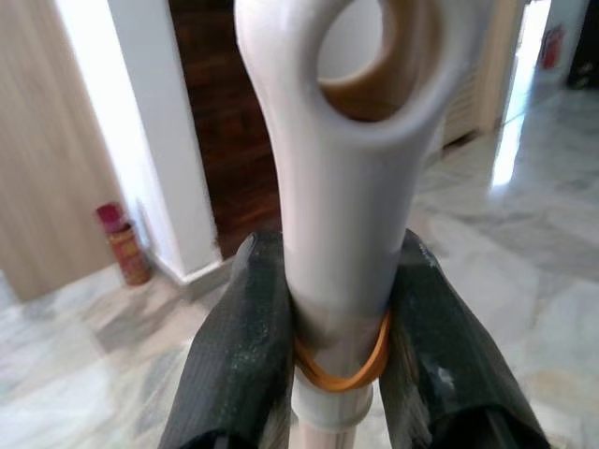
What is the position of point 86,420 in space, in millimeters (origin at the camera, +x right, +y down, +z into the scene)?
(-541, 493, 941)

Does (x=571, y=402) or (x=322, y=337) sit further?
(x=571, y=402)

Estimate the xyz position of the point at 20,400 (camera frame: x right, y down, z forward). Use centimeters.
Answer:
(-74.7, 47.0, 99.9)

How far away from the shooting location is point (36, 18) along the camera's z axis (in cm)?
109.5

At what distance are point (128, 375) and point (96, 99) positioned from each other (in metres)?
0.828

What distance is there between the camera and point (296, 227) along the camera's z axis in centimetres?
6.1

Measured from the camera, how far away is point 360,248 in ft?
0.197

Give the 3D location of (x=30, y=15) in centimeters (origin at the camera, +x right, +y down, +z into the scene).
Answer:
(-77.9, -58.7, 108.5)

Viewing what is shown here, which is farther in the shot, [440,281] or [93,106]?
[93,106]

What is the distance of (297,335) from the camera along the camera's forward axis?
0.075m

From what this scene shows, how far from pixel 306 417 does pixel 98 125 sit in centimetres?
142.2

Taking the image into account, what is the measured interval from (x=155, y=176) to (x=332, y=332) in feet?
3.529

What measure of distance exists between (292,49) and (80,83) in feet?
4.645

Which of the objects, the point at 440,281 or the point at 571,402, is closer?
the point at 440,281

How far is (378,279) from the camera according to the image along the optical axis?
6.5 cm

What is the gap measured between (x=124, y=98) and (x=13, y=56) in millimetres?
405

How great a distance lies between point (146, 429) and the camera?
91.5 centimetres

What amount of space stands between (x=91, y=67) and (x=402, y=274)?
127.7 cm

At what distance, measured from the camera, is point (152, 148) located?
101.5cm

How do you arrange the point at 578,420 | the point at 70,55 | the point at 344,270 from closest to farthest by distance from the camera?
the point at 344,270 → the point at 578,420 → the point at 70,55

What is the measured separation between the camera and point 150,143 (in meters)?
1.007

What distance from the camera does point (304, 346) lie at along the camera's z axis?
0.246 feet

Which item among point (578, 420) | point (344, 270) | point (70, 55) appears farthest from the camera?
point (70, 55)
